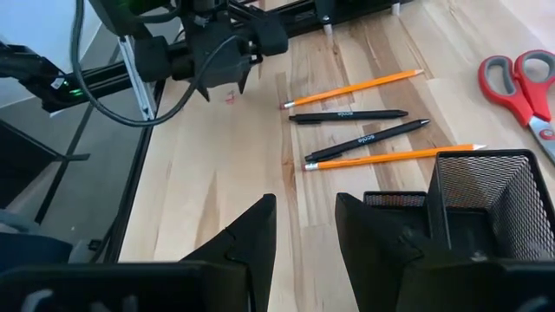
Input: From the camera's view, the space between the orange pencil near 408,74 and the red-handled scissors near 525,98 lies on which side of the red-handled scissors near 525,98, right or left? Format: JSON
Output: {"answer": "left"}
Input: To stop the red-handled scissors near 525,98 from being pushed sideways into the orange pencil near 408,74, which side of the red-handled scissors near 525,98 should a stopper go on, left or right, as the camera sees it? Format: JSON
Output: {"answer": "left"}
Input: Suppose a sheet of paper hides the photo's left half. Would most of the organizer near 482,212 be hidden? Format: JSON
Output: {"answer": "no"}
